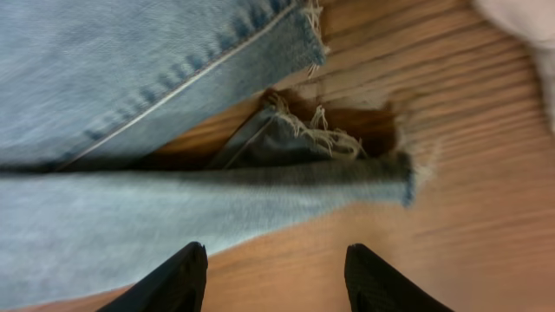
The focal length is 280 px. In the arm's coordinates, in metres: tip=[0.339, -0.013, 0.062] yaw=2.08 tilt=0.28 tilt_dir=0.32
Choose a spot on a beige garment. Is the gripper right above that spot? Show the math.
Beige garment: pixel (523, 16)
Where the gripper would land: (282, 137)
Gap right in the image ≈ 0.075 m
Gap up in the image ≈ 0.065 m
Image right, in the arm's axes = (cos(yaw), sin(yaw)) = (cos(2.08), sin(2.08)) = (-0.487, 0.873)
Image up, in the arm's axes = (-sin(yaw), cos(yaw)) = (-0.873, -0.487)
Move = gap right × image right + gap up × image up = 0.075 × (-0.487, 0.873) + 0.065 × (-0.873, -0.487) = (-0.093, 0.034) m
New position = tip + move = (0.339, -0.013) + (-0.093, 0.034) = (0.246, 0.021) m
Length of the move = √((-0.093)² + 0.034²) = 0.099 m
Lined up (within 0.02 m)? 0.099 ≥ 0.02, so no
